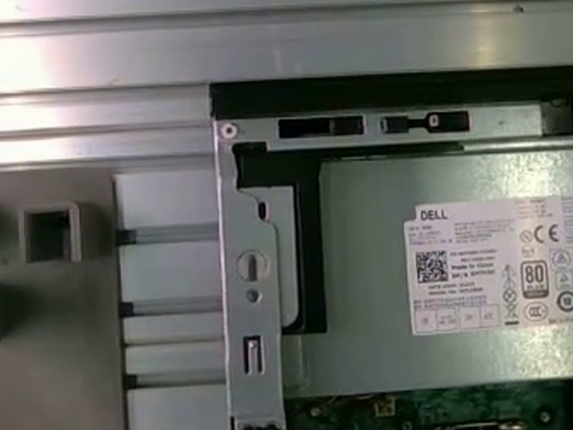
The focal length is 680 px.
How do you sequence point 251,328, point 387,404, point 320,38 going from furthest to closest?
point 320,38, point 387,404, point 251,328

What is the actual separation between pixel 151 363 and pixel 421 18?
0.808 ft

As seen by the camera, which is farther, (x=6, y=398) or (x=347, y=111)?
(x=6, y=398)

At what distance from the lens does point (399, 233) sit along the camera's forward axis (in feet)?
0.738

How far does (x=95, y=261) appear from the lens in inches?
14.50

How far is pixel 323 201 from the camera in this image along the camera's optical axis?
0.222 metres

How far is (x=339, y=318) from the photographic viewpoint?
223mm

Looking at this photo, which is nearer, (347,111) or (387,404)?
(347,111)

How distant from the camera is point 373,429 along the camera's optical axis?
0.364 meters

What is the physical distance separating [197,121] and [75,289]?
0.374ft

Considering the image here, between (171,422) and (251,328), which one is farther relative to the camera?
(171,422)

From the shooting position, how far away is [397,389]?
0.740 ft

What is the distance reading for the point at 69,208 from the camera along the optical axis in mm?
330

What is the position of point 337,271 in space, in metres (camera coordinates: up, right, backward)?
(-0.018, 0.016, -0.223)

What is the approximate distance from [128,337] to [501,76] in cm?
24.7

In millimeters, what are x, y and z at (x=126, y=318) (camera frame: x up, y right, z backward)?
(-57, -88, -374)

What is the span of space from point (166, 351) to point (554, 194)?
0.749 feet

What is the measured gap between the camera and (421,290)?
226mm

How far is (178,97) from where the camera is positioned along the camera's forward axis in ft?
1.238

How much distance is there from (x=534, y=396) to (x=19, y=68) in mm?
332

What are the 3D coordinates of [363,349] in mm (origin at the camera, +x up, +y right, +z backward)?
(-43, 25, -224)

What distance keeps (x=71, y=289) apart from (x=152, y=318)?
0.047m

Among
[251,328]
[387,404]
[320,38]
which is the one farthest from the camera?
[320,38]
